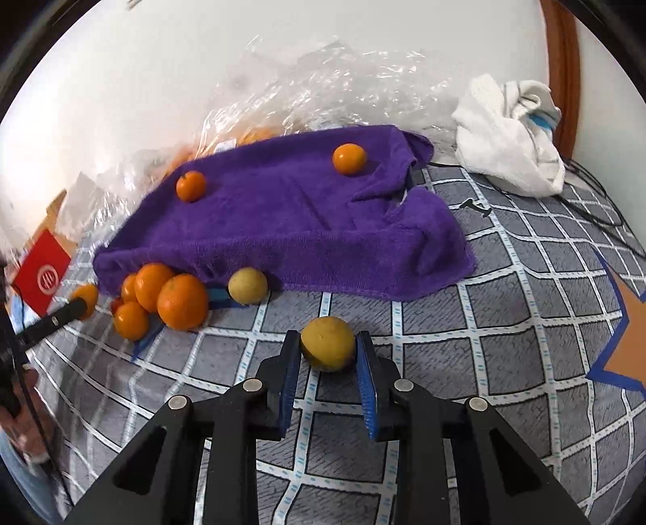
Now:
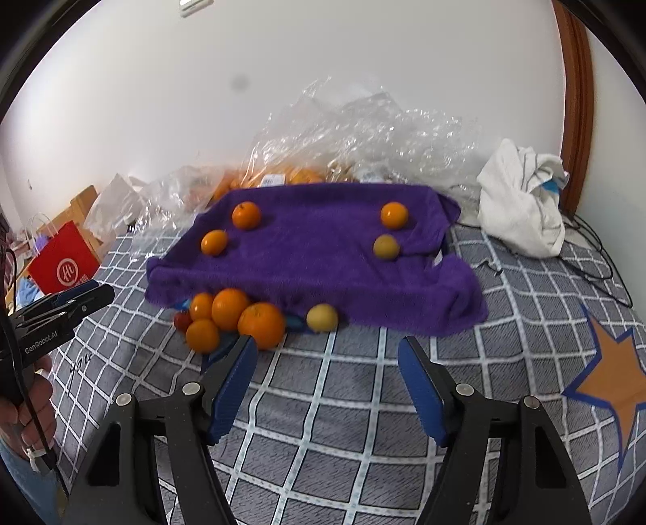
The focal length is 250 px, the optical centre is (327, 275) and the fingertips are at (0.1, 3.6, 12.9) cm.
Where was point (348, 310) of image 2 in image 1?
[279, 273]
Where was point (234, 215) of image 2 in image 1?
[177, 187]
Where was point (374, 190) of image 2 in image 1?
[329, 136]
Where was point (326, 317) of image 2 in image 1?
[250, 285]
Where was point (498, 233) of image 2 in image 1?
[482, 168]
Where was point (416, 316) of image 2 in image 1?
[369, 273]
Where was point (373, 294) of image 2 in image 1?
[304, 246]
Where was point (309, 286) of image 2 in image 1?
[225, 246]
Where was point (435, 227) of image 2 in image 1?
[398, 163]
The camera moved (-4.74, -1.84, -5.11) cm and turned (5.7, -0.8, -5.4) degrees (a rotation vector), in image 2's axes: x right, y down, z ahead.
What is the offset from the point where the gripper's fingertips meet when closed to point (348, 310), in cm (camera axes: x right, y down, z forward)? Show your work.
Match in image 1: (279, 273)
Lens distortion: small
Corrected for the turn = (279, 273) rotated by (-5.7, 0.8, 5.4) degrees = (282, 294)
Parallax in x = 282 − 348 = -66 px
Pixels from centre = 282 − 327 = -45 px
Depth = (focal length × move right − pixels from centre × move ahead) ÷ parallax = (250 × (-4.74) − (-45) × (-5.11)) ÷ (-66) = (-1185 − 229.95) ÷ (-66) = -1414.95 ÷ (-66) = 21.4 cm
Right of the camera = (x − centre x) × depth ÷ focal length = (348 − 327) × 21.4 ÷ 250 = 1.8 cm
Down from the camera = (y − centre y) × depth ÷ focal length = (310 − 275) × 21.4 ÷ 250 = 3.0 cm
From the fingertips = (right, down, depth) − fingertips = (1.8, 3.0, 21.4) − (0.1, 3.6, 12.9) = (1.7, -0.6, 8.5) cm
Between the fingers? no
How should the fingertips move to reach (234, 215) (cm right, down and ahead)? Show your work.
Match in image 1: (177, 187)
Lens distortion: too large to triangulate
Depth by eye ≈ 32.9 cm
Right of the camera ≈ -13.2 cm
Down from the camera ≈ -8.5 cm
From the fingertips = (right, down, depth) − fingertips = (-13.2, -8.5, 32.9) − (0.1, 3.6, 12.9) = (-13.3, -12.1, 20.0) cm
Between the fingers? no
